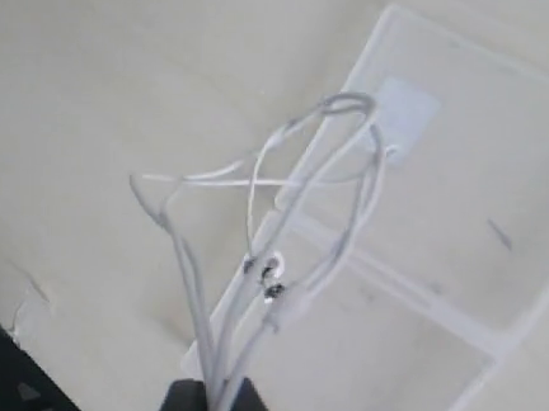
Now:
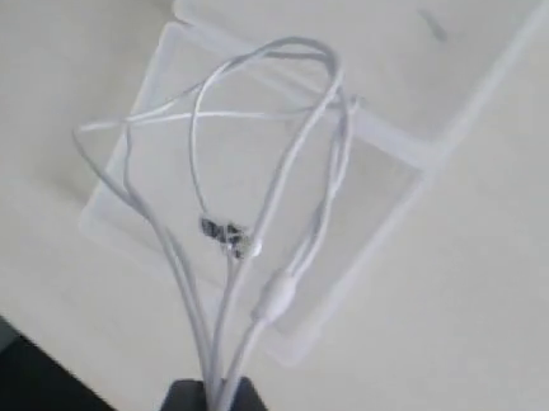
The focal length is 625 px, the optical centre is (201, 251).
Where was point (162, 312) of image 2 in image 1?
out of view
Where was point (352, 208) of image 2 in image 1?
[426, 382]
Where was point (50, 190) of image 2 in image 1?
[155, 331]
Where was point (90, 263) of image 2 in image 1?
hidden
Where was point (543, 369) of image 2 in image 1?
out of view
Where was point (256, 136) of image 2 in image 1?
[339, 307]
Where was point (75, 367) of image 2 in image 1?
out of view
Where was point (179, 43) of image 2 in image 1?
[278, 224]
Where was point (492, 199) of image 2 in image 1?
out of view
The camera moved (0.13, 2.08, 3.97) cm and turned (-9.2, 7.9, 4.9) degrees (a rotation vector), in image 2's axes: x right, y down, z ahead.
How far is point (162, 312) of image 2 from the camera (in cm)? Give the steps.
Same point in image 1: out of view, so can't triangulate
Depth: about 28.6 cm
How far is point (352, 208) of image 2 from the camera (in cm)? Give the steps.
Same point in image 1: (426, 382)
Lens distortion: small
Without the rotation = (426, 382) rotated by (9.2, -7.9, -4.9) degrees = (335, 262)
Disparity in y = 262 - 208 = 54 px
Pixels from centre = 262 - 251 = 11 px
Depth = (focal length * move down - pixels from centre * move ahead) / disparity = (625 * 2.08 - 11 * 3.97) / 54 = (1300 - 43.67) / 54 = 1256.33 / 54 = 23.3 cm
